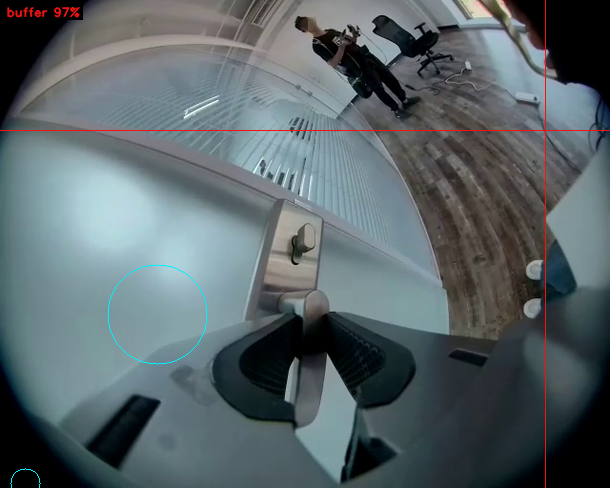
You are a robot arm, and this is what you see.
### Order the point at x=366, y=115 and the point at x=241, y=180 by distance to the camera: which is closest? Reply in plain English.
Pretty sure it's the point at x=241, y=180.

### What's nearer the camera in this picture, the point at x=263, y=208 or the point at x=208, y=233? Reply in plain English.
The point at x=208, y=233 is closer.

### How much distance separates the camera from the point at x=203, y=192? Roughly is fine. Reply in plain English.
Its depth is about 18 centimeters.

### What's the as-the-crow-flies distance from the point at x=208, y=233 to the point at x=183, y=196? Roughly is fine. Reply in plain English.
Just about 7 centimeters.

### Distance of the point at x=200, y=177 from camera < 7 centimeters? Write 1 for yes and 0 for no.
0

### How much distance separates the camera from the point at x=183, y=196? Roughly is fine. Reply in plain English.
Depth: 17 centimeters.

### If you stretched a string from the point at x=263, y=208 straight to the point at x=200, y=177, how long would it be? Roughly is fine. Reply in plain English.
11 centimeters or so.

